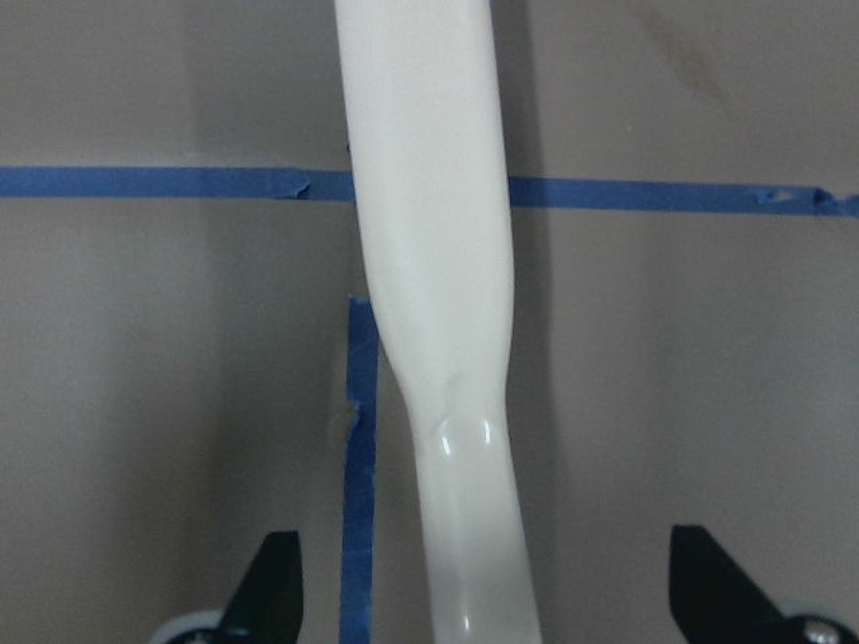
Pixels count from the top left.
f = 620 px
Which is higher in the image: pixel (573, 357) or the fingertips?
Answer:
pixel (573, 357)
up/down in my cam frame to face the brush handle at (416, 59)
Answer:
up
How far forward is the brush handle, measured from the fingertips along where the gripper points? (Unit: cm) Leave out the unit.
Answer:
0.8
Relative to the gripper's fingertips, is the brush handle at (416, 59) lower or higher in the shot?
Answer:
higher
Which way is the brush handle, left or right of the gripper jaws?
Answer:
left
